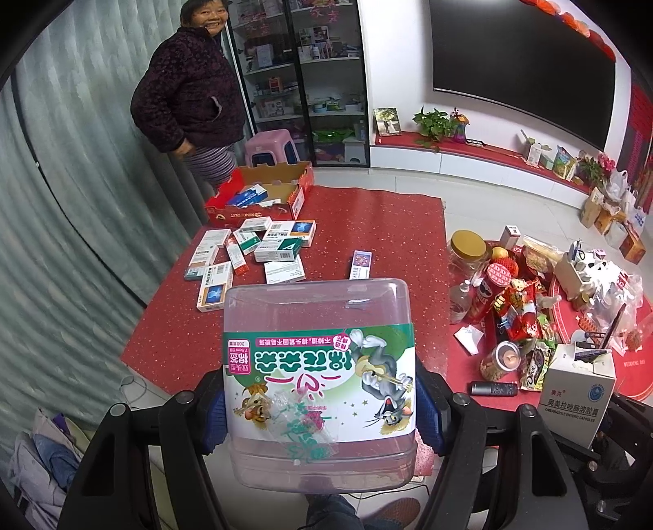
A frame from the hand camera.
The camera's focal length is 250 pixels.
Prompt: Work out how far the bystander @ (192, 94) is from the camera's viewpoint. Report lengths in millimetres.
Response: approx. 581 millimetres

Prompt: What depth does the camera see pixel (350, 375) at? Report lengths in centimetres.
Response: approx. 7.3 centimetres

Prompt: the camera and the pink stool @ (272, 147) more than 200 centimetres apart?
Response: no

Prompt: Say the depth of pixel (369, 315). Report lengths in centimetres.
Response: approx. 7.7 centimetres

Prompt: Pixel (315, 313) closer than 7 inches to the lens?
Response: yes

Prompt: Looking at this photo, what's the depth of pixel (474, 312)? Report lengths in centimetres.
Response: approx. 61.8 centimetres

